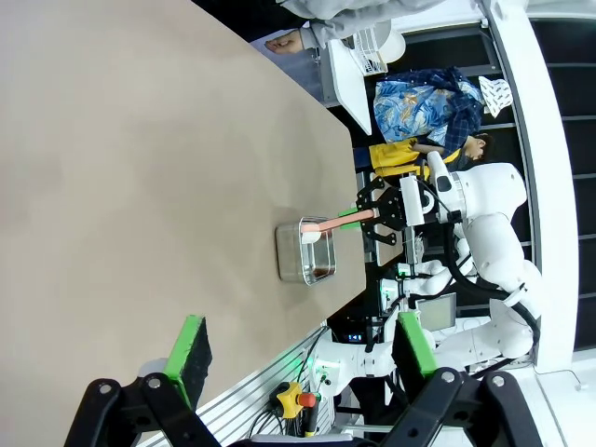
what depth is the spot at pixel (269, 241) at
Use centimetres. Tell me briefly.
The depth of the spot at pixel (269, 241) is 59.7 centimetres.

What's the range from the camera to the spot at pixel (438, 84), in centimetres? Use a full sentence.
The distance between the lens and the spot at pixel (438, 84) is 180.6 centimetres.

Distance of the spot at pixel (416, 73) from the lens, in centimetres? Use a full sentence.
The estimated depth of the spot at pixel (416, 73) from the camera is 191.3 centimetres.

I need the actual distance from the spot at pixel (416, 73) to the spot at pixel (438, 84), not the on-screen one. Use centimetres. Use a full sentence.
Taking depth into account, the spot at pixel (416, 73) and the spot at pixel (438, 84) are 18.4 centimetres apart.

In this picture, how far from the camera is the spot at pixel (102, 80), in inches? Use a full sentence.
Seen from the camera, the spot at pixel (102, 80) lies at a depth of 11.6 inches.

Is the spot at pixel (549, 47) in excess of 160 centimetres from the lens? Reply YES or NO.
YES

